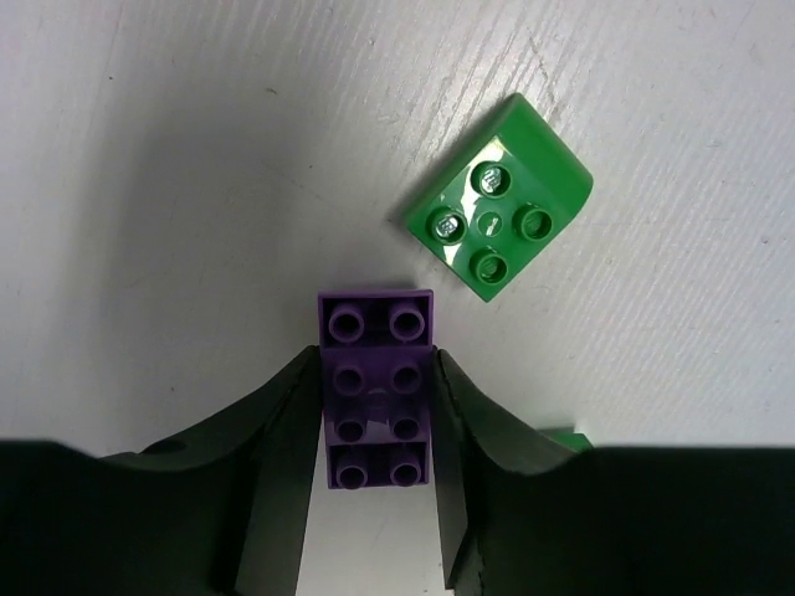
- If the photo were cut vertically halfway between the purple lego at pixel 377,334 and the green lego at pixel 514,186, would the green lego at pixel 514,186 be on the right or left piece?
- right
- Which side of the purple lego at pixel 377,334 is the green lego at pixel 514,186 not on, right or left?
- left
